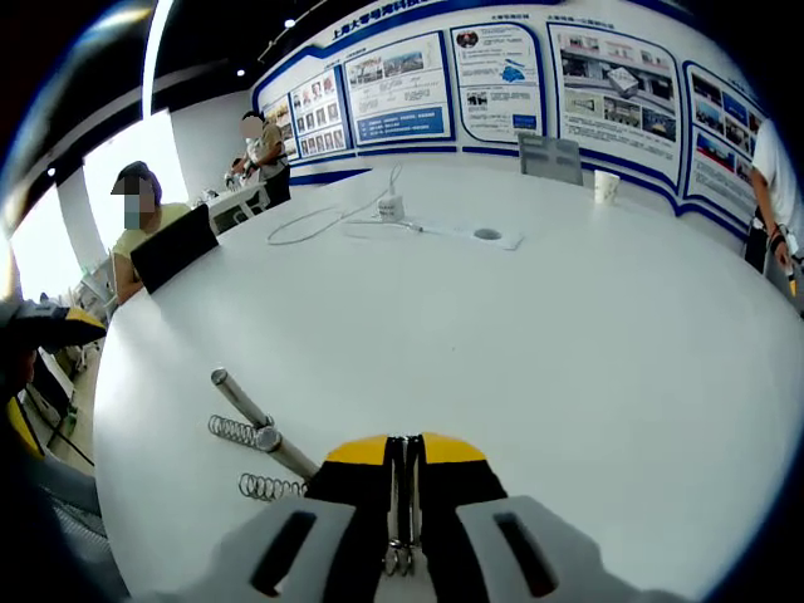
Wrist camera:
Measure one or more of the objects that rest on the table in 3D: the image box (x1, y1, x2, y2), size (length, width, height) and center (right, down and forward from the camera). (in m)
1. metal rod: [255, 426, 318, 481], [0.012, 0.012, 0.058], [-0.053, 0.080, 0.106] m

